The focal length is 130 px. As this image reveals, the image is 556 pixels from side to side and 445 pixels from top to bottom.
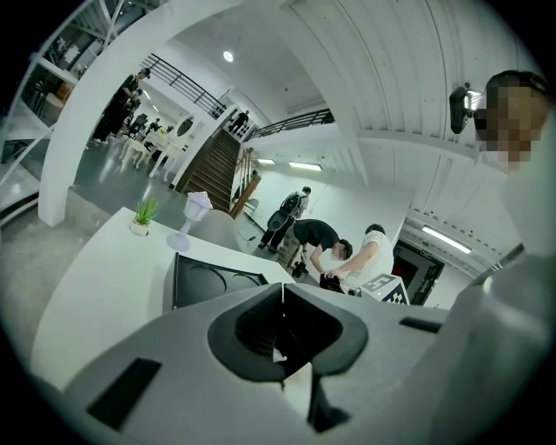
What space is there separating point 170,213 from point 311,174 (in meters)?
3.38

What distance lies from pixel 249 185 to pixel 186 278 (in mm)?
2866

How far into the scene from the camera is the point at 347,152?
2243 millimetres

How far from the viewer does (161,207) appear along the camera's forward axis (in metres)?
1.42

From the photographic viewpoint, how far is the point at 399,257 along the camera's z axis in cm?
310.7

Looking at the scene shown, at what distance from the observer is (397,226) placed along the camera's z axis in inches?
74.09

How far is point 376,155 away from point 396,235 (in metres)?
1.44

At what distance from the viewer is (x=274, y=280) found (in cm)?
56.8

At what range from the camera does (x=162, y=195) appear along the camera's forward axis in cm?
168.8

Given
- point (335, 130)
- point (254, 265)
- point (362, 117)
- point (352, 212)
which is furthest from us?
point (352, 212)

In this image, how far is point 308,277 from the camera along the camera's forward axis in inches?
97.12

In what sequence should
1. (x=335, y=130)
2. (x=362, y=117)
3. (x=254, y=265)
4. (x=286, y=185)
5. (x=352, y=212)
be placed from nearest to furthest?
(x=254, y=265)
(x=362, y=117)
(x=335, y=130)
(x=352, y=212)
(x=286, y=185)

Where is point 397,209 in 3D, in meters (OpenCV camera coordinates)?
(2.210, -0.213, 1.962)

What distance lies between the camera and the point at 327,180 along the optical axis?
3165 mm

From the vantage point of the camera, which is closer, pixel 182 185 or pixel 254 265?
pixel 254 265

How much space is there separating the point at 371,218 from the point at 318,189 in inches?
57.79

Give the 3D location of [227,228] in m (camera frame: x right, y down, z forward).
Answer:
(-0.408, 0.061, 0.978)

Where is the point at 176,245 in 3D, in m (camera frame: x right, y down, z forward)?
(-0.305, 0.075, 0.327)

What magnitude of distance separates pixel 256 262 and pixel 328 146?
259.6cm

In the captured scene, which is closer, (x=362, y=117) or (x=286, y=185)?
(x=362, y=117)

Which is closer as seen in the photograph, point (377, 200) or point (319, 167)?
point (377, 200)

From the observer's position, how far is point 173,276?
0.541 feet

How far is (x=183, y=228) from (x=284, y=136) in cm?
347.3
